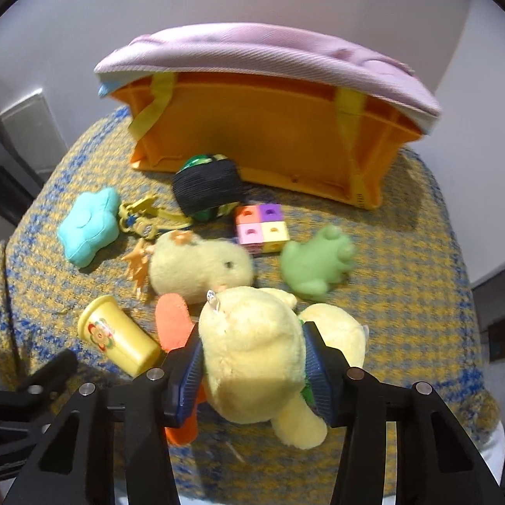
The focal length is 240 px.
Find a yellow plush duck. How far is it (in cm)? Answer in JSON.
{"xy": [255, 350], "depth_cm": 9.5}
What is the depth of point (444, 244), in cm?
22.4
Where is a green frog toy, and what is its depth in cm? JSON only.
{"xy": [313, 264], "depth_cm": 17.8}
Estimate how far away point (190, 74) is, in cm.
13.4
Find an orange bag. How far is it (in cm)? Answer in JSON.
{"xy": [270, 128], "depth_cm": 18.5}
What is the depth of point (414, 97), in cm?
10.8
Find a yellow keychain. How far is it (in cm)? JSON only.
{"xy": [142, 218], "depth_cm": 19.7}
